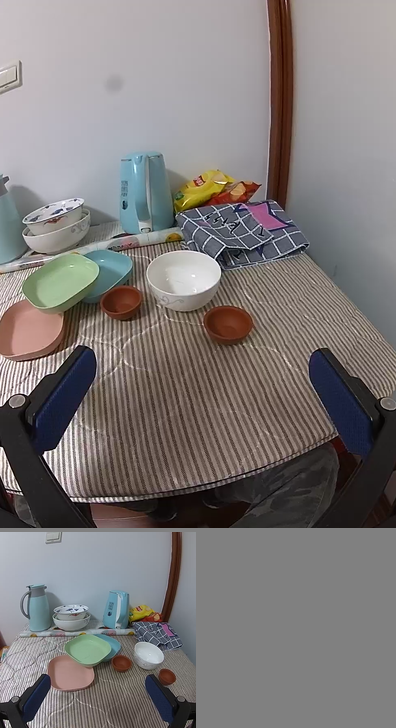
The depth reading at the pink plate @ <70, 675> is 32.9 centimeters.
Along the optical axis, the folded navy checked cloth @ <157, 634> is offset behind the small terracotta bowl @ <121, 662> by 15.0 centimeters.
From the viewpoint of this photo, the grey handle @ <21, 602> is 43.3 centimeters away.
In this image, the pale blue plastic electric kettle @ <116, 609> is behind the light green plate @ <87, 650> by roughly 16.2 centimeters.
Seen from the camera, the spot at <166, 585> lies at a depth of 68.8 centimeters.
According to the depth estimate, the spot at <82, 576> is 59.2 centimeters from the camera.
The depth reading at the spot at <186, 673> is 35.7 centimeters.
